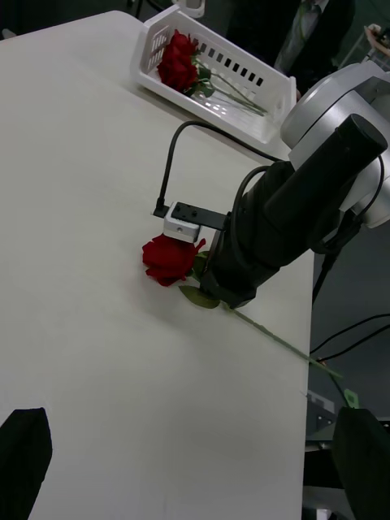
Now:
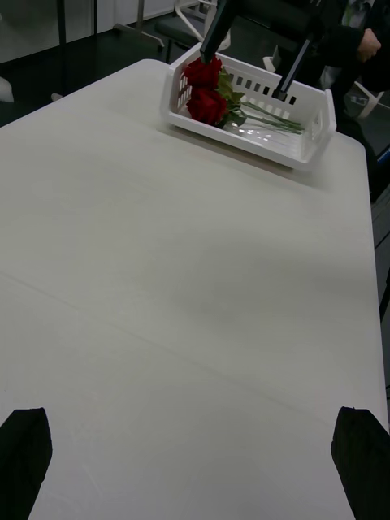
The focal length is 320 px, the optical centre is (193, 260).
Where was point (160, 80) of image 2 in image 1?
[131, 36]
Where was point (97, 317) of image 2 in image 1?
[56, 262]
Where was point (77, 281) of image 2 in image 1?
[37, 226]
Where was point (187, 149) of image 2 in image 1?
[154, 113]
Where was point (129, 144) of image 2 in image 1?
[96, 98]
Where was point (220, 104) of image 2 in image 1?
[190, 72]
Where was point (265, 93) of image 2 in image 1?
[234, 70]
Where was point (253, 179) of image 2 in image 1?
[215, 152]
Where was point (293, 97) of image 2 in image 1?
[260, 79]
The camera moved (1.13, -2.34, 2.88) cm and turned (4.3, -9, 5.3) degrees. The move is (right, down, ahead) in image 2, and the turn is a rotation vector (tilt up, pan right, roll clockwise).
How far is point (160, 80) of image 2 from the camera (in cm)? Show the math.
Match in image 1: (131, 36)
Lens distortion: small
Corrected for the turn = (131, 36) rotated by (-4.3, 9, -5.3) degrees = (166, 78)
Shift in x = 166 - 160 = 6 px, too small to triangulate
Depth ≈ 89.6 cm
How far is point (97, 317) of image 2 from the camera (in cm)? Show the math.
Match in image 1: (56, 262)
Lens distortion: small
Corrected for the turn = (56, 262) rotated by (-4.3, 9, -5.3) degrees = (113, 295)
Shift in y = 295 - 317 = -22 px
Pixels from centre = 295 - 260 = 35 px
Depth = (focal length × move down - pixels from centre × move ahead) / shift = (320 × (-2.34) - 35 × 2.88) / (-22) = (-748.8 - 100.8) / (-22) = -849.6 / (-22) = 38.6 cm
